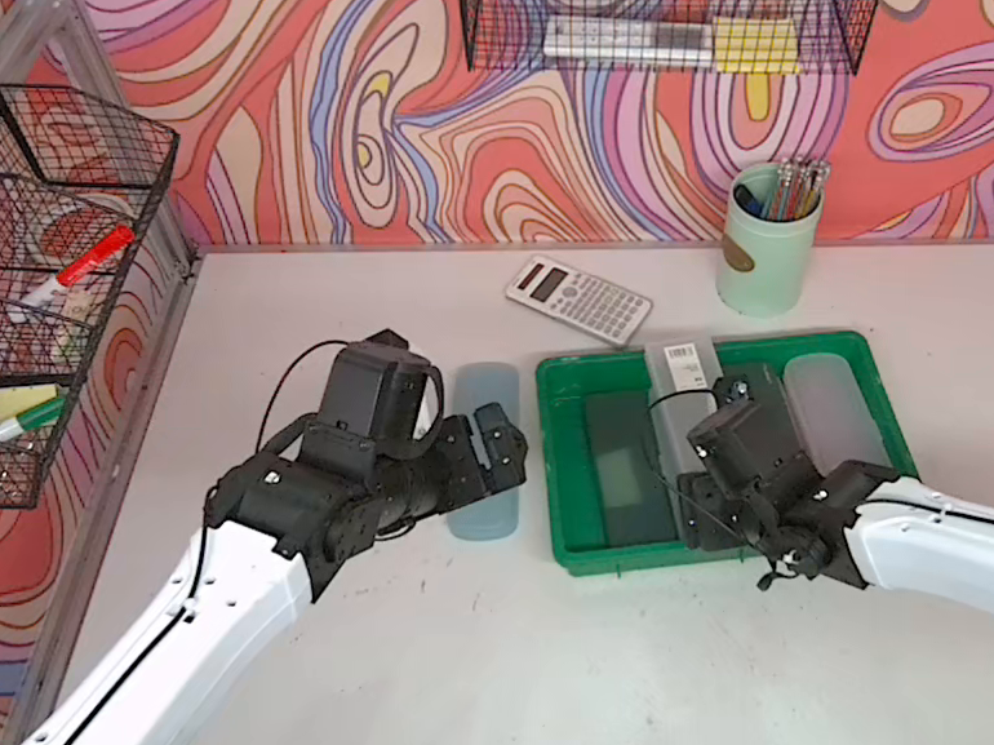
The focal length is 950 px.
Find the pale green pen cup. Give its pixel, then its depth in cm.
(764, 266), 109.3 cm
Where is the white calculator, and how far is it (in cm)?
(606, 310), 115.0 cm
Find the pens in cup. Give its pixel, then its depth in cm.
(798, 183), 106.3 cm
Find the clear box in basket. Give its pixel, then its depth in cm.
(669, 40), 83.6 cm
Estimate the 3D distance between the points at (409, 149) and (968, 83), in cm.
66.3
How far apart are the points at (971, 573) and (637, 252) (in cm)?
76.7
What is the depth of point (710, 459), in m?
0.725
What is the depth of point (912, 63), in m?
1.079
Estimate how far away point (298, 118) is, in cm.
112.4
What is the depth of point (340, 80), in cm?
108.2
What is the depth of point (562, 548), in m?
0.897
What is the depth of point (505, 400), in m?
1.079
